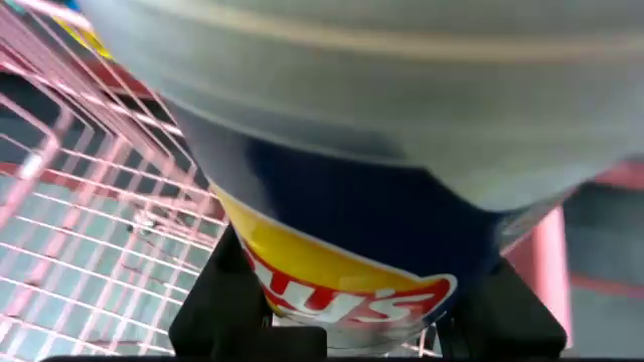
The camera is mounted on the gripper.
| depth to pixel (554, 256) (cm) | 15 |
